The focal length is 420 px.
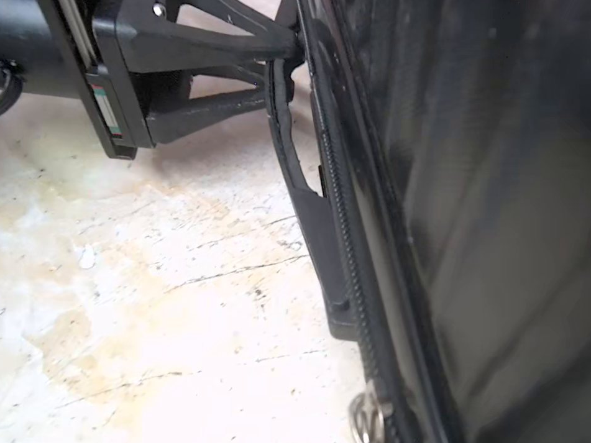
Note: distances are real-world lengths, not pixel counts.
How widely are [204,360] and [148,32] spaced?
14.8 cm

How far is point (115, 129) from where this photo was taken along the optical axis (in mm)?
251

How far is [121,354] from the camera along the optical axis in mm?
229

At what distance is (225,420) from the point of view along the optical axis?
0.665 ft

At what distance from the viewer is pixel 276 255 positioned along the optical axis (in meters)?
0.262

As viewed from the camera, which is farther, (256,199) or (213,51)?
(256,199)

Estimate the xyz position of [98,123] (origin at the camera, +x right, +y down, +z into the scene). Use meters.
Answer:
(-0.101, -0.046, 0.245)

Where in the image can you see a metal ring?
(368, 417)

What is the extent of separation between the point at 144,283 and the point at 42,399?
0.233 feet

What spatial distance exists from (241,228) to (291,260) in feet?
0.131

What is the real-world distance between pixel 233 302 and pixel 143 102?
10.9 cm

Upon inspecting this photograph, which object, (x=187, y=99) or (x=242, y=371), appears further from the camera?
(x=187, y=99)

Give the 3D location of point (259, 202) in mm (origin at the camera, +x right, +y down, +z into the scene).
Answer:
(-22, -10, 291)

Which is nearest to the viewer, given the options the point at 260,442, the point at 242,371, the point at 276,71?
the point at 260,442

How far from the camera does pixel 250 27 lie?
0.242 m

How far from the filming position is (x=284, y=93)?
25.2 centimetres

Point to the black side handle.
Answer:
(281,137)

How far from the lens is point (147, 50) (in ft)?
0.712

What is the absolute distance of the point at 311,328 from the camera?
0.229m
